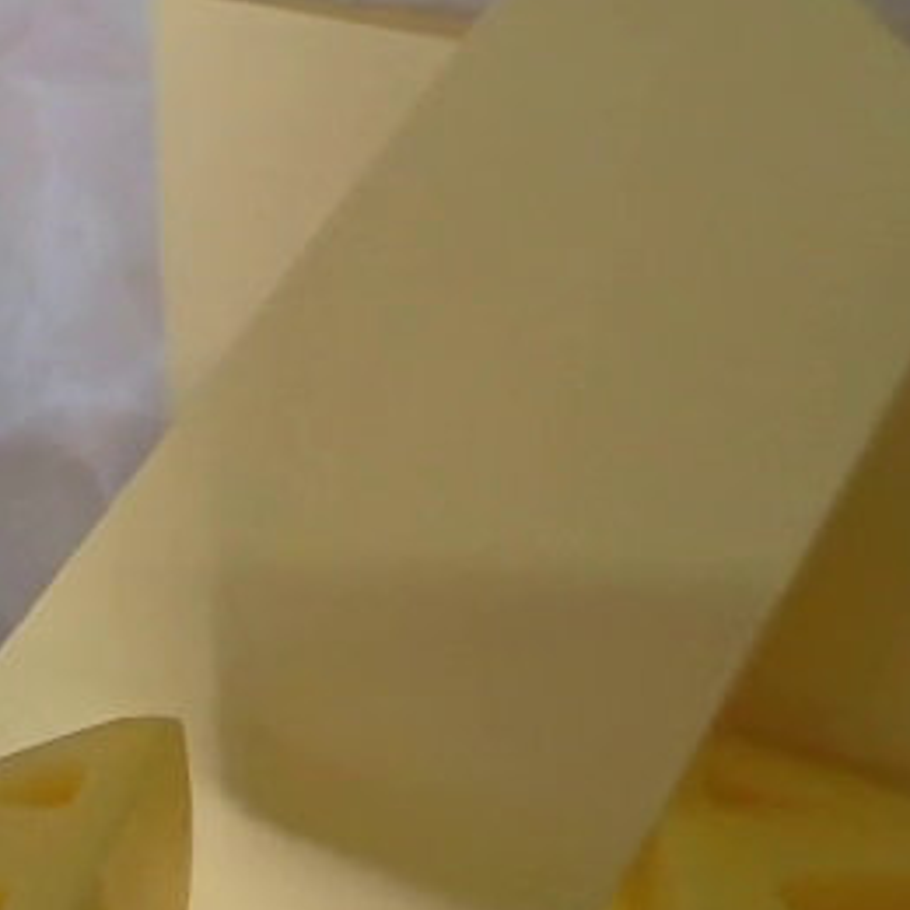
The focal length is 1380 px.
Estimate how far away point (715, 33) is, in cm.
7.4
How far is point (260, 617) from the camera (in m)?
0.09
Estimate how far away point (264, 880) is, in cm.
9.4
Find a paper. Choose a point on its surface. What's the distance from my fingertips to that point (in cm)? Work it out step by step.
Where the fingertips would meet: at (398, 783), depth ≈ 9.3 cm
Paper: at (453, 547), depth ≈ 8.1 cm
Ahead = object depth − fingertip depth = 8.1 − 9.3 = -1.2 cm
Right of the fingertips ≈ 0.3 cm
Down from the fingertips ≈ -1.9 cm
Distance = √(ahead² + right² + down²) = √((-1.2)² + 0.3² + (-1.9)²) = 2.3 cm
